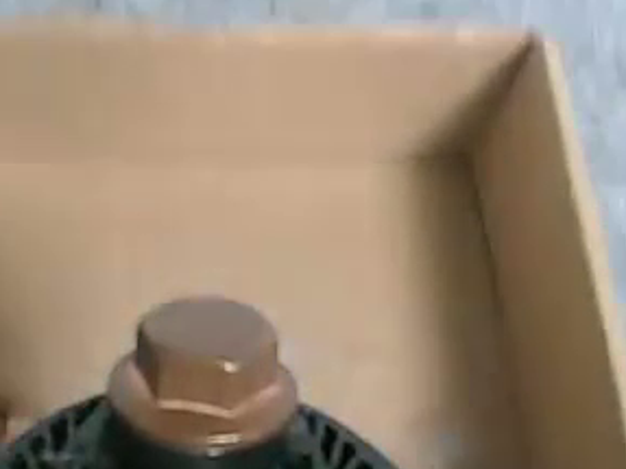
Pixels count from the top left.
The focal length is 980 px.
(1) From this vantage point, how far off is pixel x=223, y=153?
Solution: ~0.259 m
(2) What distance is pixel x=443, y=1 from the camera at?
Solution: ~0.300 m
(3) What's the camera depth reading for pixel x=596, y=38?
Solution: ~0.299 m
